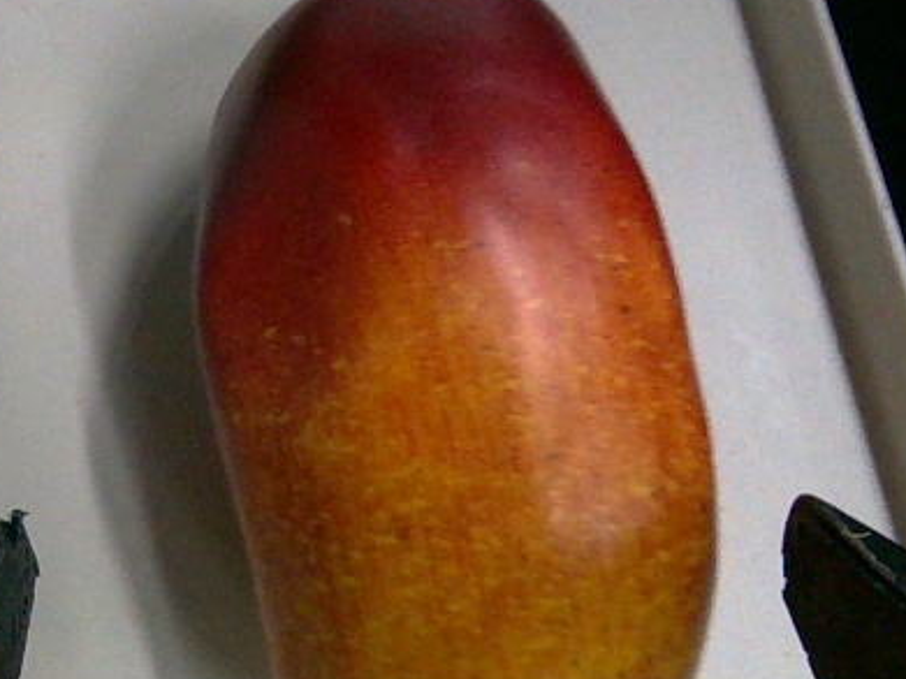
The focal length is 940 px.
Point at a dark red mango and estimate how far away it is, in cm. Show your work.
Position in the image: (462, 415)
Endpoints: (229, 465), (693, 365)
Size in pixels = √((693 − 229)² + (465 − 365)²) = 475 px
True size ≈ 5.1 cm
Distance from the camera = focal length × true size / size in pixels = 940 × 5.1 / 475 = 10.1 cm
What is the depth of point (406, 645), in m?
0.095
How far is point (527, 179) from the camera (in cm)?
9.7
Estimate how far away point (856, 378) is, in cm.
15.6
